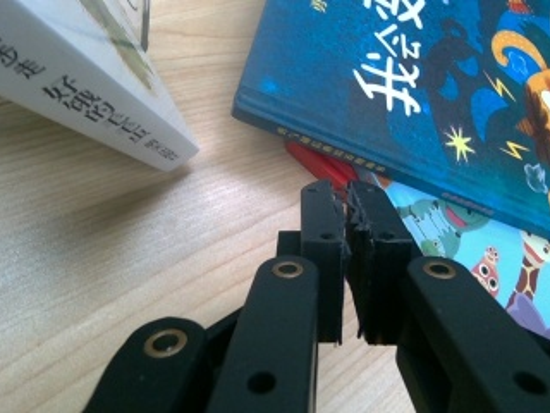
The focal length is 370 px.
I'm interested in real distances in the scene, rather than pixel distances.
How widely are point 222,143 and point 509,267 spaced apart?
14.0cm

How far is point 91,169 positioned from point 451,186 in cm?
14.4

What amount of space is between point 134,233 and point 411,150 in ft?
0.377

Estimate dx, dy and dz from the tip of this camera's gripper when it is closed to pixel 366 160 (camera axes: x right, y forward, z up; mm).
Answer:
(19, 37, 20)

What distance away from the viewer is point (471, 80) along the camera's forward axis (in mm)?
182

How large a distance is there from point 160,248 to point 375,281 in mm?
89

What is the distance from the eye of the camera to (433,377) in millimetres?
67

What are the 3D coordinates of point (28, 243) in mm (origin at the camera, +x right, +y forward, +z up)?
(-81, 129, -12)

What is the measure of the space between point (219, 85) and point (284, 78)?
3.8 cm

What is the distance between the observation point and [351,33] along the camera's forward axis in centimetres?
16.5

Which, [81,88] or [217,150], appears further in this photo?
[217,150]

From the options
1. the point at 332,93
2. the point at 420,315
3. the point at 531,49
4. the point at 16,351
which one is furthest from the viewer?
the point at 531,49

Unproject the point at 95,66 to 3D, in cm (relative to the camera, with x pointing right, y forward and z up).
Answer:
(-3.6, 7.7, 2.8)

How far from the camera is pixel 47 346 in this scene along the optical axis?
12.1 centimetres

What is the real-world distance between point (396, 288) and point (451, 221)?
97 millimetres

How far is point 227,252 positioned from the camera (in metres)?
0.147

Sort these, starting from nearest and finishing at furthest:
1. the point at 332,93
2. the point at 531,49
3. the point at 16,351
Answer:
the point at 16,351, the point at 332,93, the point at 531,49

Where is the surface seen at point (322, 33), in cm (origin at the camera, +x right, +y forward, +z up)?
(2.1, 16.0, 7.5)

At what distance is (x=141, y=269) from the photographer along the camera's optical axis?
5.36 inches

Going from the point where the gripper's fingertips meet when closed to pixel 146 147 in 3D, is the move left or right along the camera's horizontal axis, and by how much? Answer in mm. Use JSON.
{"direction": "left", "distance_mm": 57}

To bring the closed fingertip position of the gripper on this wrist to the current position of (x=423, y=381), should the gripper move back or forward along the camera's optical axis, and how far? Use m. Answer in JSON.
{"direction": "back", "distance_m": 0.043}

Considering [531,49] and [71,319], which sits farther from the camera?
[531,49]

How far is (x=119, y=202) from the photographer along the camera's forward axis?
14.1 centimetres

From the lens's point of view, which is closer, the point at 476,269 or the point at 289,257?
the point at 289,257

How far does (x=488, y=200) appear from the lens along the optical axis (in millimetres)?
160

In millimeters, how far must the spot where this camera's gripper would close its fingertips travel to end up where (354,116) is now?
58

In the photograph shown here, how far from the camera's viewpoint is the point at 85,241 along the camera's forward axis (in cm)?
13.4
